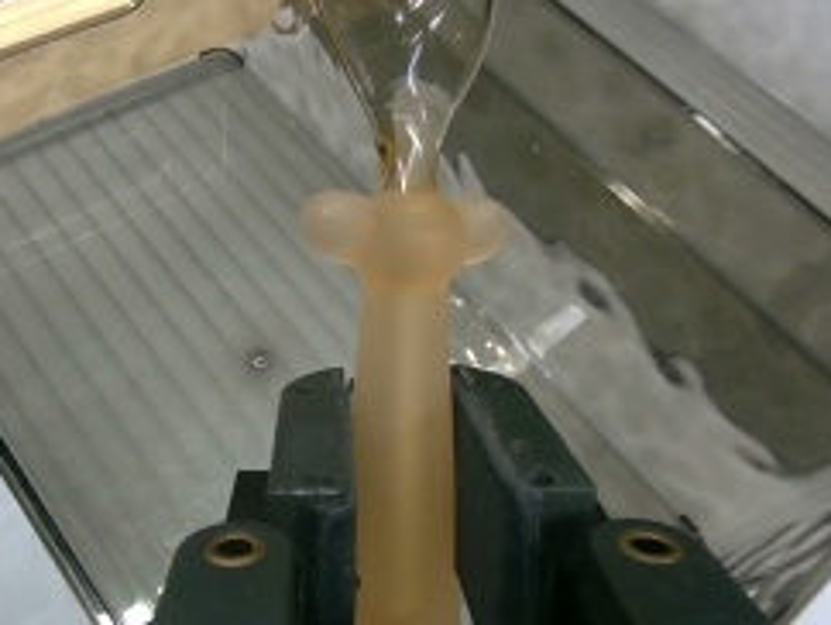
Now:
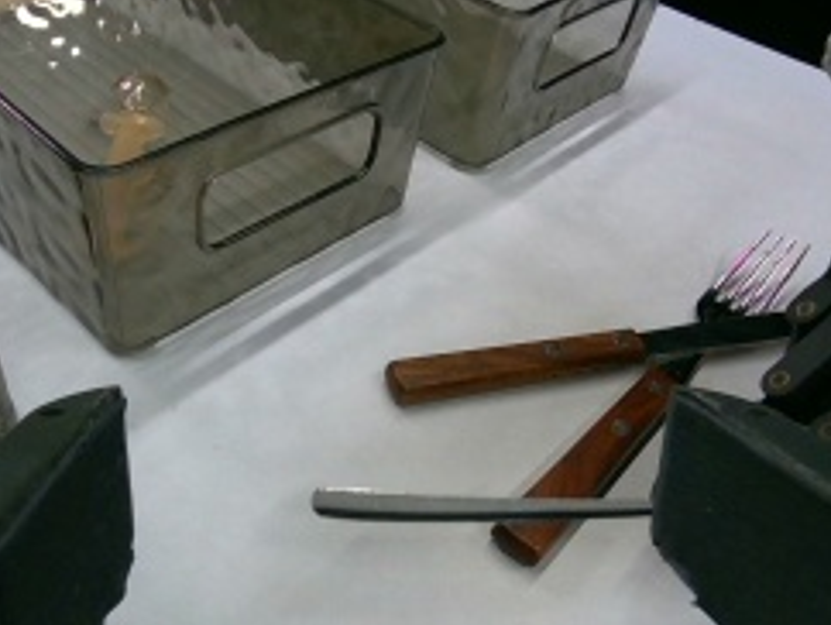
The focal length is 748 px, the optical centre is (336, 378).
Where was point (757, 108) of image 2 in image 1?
out of view
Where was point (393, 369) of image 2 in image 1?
out of view
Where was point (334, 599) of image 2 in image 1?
out of view
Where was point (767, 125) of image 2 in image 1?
out of view
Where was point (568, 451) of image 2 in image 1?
out of view
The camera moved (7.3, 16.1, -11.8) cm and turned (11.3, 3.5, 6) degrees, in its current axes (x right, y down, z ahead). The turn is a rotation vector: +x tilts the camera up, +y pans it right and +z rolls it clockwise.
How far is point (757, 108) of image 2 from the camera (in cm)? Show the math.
Same point in image 1: out of view, so can't triangulate
Depth ≈ 43.5 cm
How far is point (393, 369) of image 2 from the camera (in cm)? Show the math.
Same point in image 1: out of view, so can't triangulate
Depth ≈ 25.5 cm
